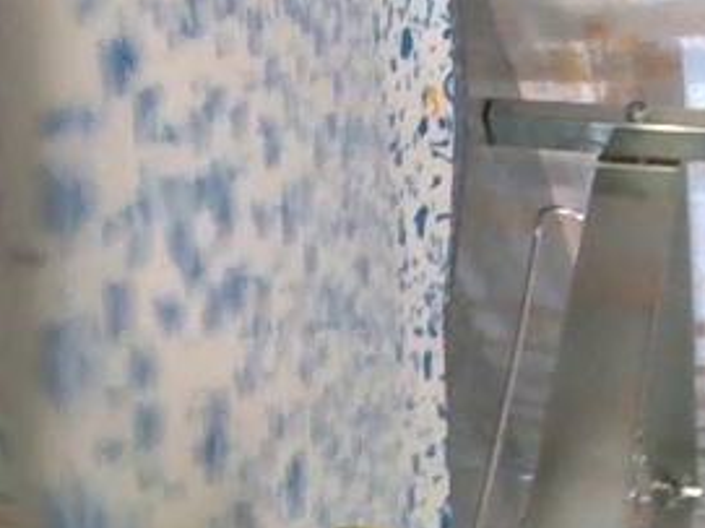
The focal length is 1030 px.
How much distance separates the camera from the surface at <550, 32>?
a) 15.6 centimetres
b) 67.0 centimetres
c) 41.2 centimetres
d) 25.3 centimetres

c)

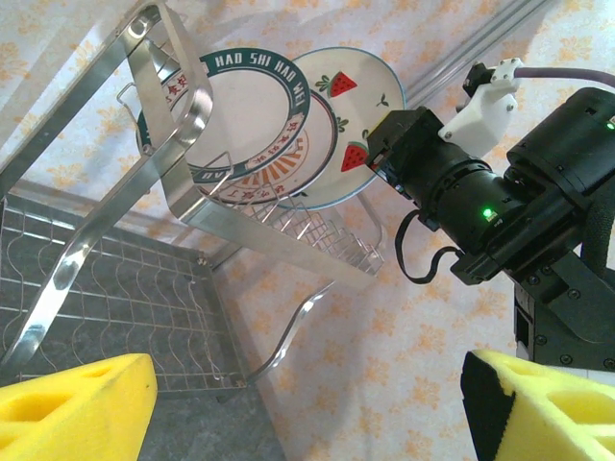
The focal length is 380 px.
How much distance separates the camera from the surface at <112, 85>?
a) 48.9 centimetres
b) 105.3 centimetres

a)

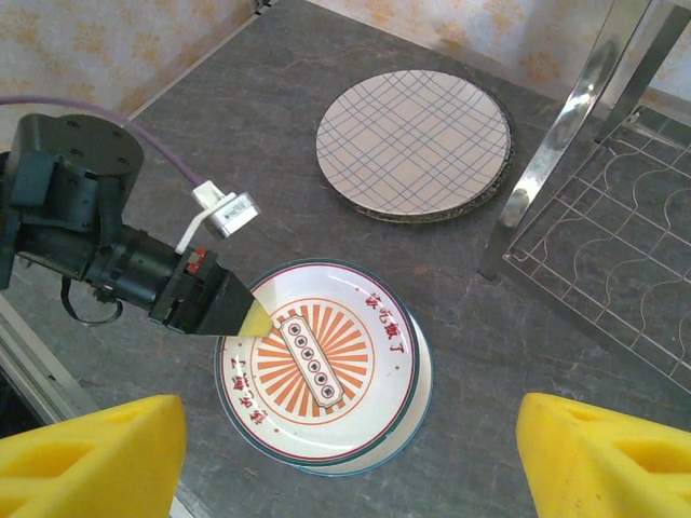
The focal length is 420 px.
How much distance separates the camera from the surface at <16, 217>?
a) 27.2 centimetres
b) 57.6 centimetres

a)

